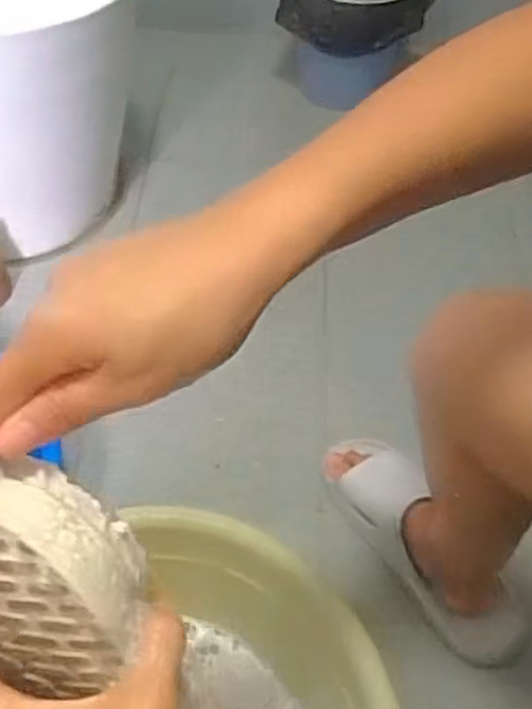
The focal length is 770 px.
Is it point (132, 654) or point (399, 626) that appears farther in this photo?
point (399, 626)

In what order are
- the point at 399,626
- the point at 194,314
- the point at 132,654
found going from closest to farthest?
the point at 194,314 → the point at 132,654 → the point at 399,626

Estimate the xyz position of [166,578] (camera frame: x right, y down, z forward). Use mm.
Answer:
(-95, 204, 764)

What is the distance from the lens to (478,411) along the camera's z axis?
1.666 ft

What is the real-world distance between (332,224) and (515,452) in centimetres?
28.3

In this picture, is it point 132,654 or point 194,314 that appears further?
point 132,654

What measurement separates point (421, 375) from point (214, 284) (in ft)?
0.87

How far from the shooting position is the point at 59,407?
296 mm

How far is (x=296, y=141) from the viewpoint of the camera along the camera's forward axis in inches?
50.46

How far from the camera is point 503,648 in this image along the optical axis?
2.685 ft

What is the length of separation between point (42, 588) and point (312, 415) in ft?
2.26

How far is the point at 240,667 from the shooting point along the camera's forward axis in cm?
78.0

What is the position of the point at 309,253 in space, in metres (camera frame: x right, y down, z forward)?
(0.016, -0.040, 0.292)

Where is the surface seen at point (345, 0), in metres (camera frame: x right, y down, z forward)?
(0.124, -0.552, 1.134)

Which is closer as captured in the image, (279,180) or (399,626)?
(279,180)

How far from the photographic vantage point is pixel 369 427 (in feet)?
3.12

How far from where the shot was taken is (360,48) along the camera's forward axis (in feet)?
3.96

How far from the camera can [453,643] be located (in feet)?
2.72

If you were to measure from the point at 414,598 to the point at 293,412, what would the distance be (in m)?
0.25

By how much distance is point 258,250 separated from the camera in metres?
0.29

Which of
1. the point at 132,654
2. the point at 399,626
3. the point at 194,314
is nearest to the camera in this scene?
the point at 194,314

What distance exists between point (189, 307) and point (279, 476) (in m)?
0.65

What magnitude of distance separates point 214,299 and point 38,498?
0.338ft
